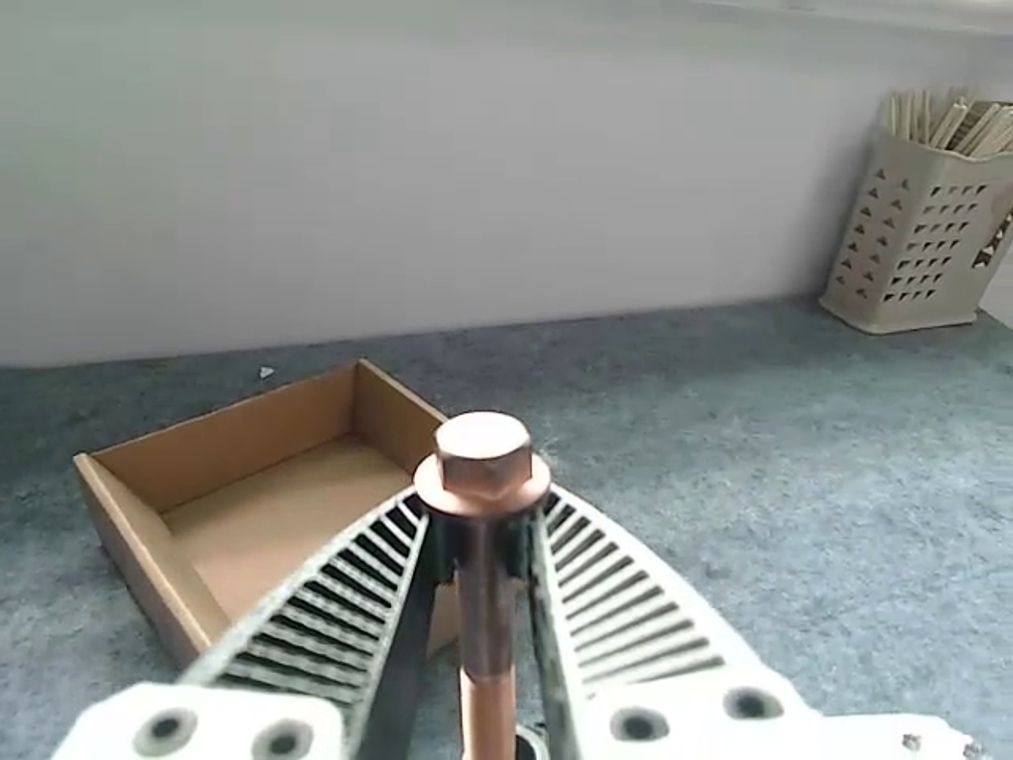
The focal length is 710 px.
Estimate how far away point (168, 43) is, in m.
0.382
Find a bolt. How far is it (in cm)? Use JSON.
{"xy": [481, 459], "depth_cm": 11.1}
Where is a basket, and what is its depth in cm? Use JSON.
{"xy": [928, 206], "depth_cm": 56.2}
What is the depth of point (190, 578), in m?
0.307
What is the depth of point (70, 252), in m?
0.423
